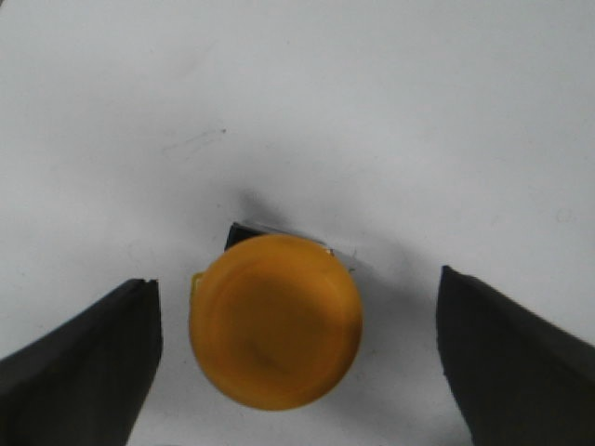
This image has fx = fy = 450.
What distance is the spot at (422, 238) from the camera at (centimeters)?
Maybe 17.8 centimeters.
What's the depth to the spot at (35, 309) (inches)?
The camera is 6.6 inches from the spot at (35, 309).
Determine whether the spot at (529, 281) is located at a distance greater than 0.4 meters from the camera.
no
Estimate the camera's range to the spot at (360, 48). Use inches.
6.9 inches or so.
